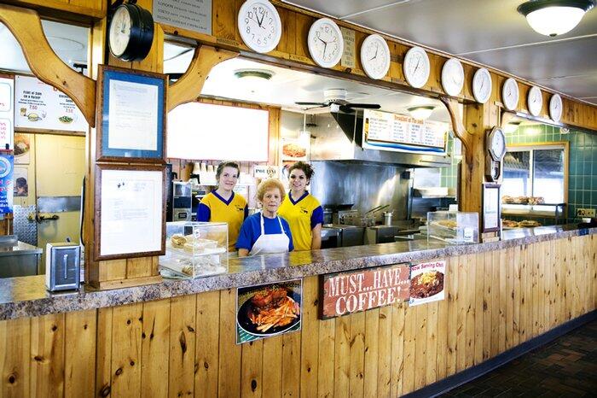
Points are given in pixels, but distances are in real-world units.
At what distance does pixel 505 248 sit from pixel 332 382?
7.80 feet

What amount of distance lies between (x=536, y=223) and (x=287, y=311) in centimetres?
601

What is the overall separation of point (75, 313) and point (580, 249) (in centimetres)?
599

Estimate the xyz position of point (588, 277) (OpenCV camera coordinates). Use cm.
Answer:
(371, 100, 642)

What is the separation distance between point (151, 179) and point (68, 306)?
0.69 m

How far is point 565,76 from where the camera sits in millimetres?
5258

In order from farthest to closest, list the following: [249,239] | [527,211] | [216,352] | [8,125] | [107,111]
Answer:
[527,211] > [8,125] > [249,239] > [216,352] > [107,111]

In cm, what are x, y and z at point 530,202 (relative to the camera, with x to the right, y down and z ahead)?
(402, 7, 866)

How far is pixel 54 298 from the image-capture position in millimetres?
2150

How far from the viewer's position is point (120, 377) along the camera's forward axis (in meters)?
2.40

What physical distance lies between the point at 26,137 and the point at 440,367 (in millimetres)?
5307

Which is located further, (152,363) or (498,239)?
(498,239)

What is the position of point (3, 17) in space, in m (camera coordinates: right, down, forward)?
(-1.24, -0.76, 2.10)

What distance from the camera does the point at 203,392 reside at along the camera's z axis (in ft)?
8.88

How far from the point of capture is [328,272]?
10.5 ft

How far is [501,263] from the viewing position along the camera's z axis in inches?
186

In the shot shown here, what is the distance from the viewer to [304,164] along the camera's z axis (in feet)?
15.0

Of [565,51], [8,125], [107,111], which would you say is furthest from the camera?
[8,125]

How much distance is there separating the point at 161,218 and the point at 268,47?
49.3 inches

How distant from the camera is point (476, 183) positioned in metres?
4.84

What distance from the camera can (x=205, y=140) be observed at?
687cm

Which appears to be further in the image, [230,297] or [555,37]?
[555,37]

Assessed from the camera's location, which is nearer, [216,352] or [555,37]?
[216,352]
